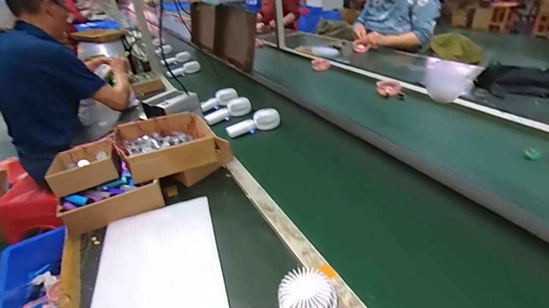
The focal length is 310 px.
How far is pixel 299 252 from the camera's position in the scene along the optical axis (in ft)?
1.901

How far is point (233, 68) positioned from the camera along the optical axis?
1644 millimetres

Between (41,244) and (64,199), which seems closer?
(64,199)

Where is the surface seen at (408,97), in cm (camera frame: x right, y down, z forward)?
(47.7, -20.2, 111.4)

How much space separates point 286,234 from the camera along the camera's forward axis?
61.3 cm

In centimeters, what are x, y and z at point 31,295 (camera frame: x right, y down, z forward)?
(-71.1, 41.5, 91.5)

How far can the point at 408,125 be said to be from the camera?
3.452ft

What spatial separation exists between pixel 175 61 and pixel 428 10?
140.1 cm

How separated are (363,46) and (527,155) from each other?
102.8cm

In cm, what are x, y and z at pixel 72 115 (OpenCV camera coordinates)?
(-71.7, -13.5, 110.9)

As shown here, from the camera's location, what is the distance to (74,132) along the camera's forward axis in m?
1.121

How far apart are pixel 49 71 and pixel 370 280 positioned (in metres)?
1.144

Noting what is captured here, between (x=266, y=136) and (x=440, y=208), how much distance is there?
1.813 ft

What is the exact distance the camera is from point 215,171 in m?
0.818

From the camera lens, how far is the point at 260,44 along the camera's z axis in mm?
2005

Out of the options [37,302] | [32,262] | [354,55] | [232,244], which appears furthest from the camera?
[354,55]

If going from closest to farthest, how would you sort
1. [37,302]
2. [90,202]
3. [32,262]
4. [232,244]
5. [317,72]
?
[232,244], [90,202], [37,302], [32,262], [317,72]

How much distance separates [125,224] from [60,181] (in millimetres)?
163

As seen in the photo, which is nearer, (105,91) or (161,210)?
(161,210)

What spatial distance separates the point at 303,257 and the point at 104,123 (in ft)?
3.105

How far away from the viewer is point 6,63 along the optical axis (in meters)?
1.060

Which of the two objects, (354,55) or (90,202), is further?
(354,55)

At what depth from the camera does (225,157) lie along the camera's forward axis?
2.827 ft
